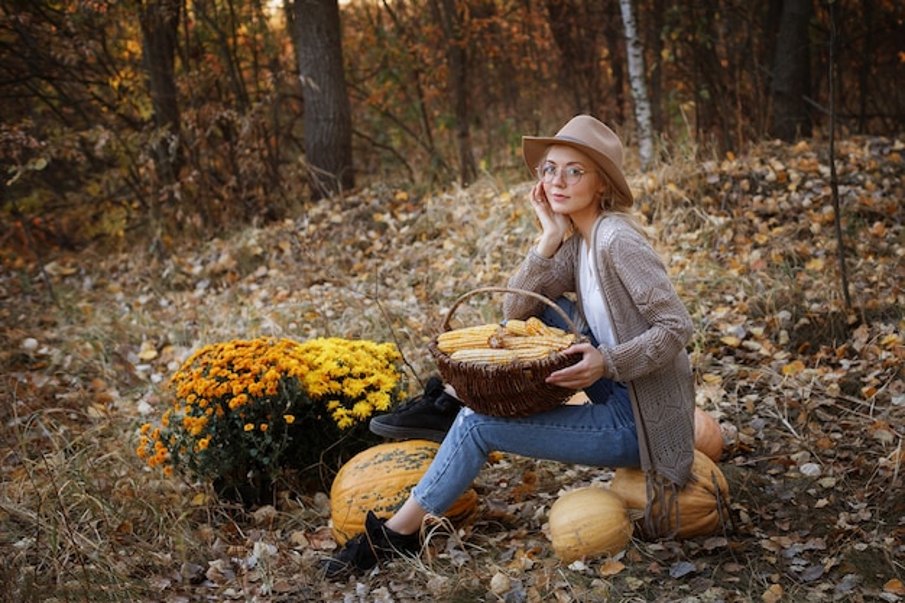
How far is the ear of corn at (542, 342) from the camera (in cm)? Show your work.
Endpoints: (501, 343), (573, 342)
Physical span ≈ 24.6 cm
Span in pixels = √((573 - 501)² + (343 - 342)²) = 72 px
Focal length ≈ 870 px
Depth = focal length · physical span / span in pixels = 870 · 24.6 / 72 = 297.2 cm
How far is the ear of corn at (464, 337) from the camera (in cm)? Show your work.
Endpoints: (436, 340), (499, 330)
Physical span ≈ 22.6 cm
Span in pixels = √((499 - 436)² + (340 - 330)²) = 64 px
Depth = focal length · physical span / span in pixels = 870 · 22.6 / 64 = 307.2 cm
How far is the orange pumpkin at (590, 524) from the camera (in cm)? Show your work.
Endpoints: (548, 525), (632, 525)
Physical span ≈ 29.8 cm
Span in pixels = 632 - 548 = 84 px
Depth = focal length · physical span / span in pixels = 870 · 29.8 / 84 = 308.6 cm
